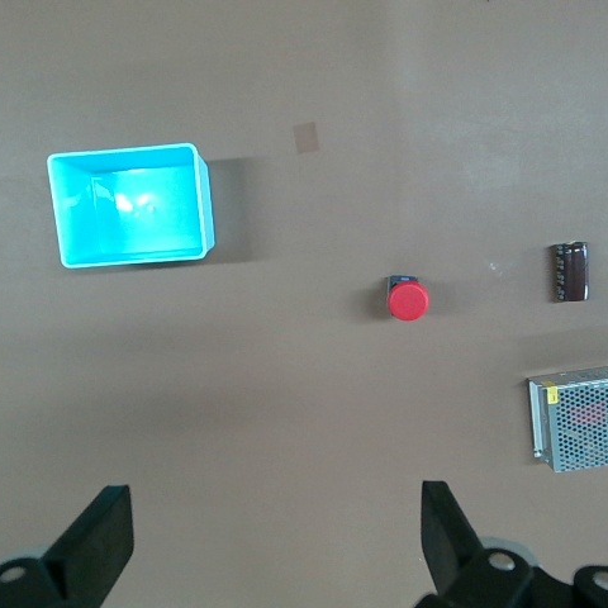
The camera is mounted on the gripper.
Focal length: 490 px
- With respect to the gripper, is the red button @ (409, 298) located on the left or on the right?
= right
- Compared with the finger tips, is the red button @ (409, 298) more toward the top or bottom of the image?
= top
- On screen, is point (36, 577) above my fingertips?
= no
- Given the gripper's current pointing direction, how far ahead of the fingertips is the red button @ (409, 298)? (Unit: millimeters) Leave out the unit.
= 310
